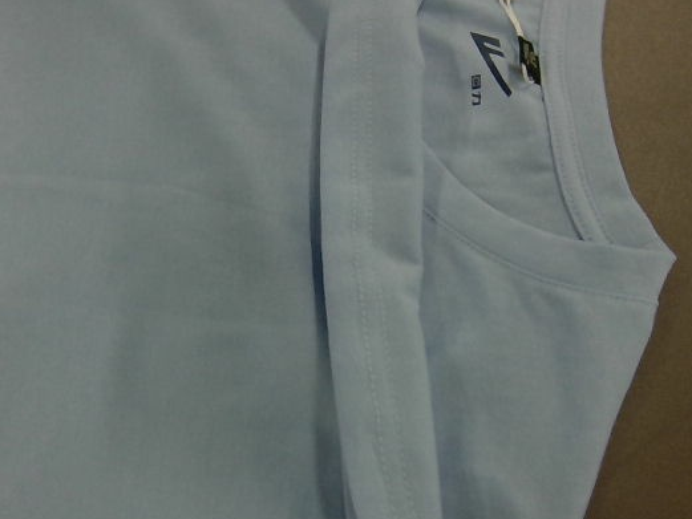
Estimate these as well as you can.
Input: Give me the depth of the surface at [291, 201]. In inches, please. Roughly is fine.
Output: Estimated at 9 in.
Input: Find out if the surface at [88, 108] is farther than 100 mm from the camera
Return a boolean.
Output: True
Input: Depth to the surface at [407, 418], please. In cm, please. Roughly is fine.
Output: It's about 20 cm away.
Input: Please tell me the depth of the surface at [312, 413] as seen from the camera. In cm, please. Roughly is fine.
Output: Looks like 21 cm.
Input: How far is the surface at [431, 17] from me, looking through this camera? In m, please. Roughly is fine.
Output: I'd say 0.27 m.
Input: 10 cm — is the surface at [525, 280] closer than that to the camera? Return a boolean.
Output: False
